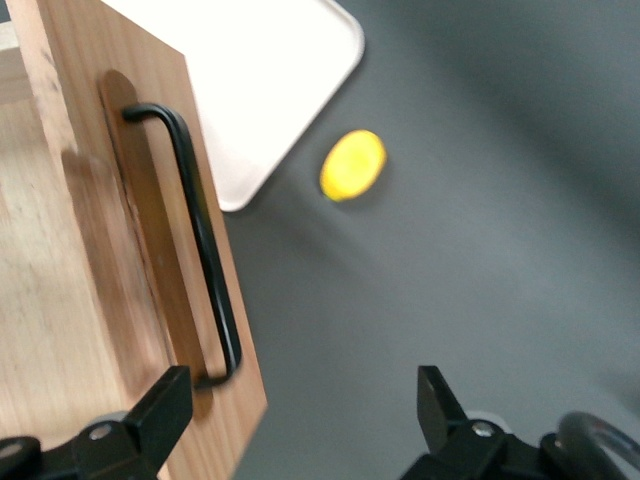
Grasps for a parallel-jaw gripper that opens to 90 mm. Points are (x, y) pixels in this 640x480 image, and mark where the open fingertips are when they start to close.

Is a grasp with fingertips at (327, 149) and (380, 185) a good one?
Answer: Yes

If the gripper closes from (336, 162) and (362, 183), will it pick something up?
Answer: No

